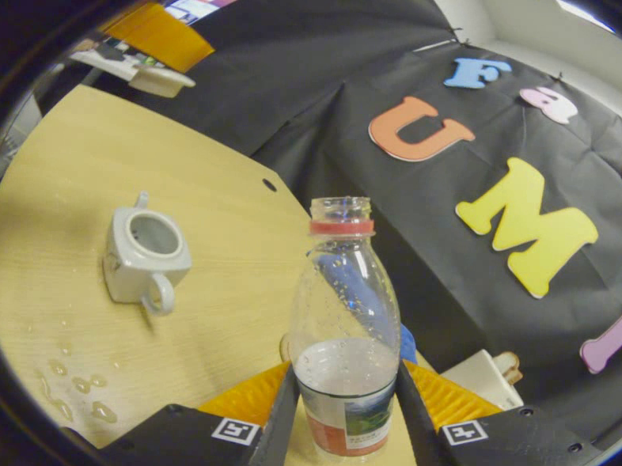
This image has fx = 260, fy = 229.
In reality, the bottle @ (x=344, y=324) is 51mm wide.
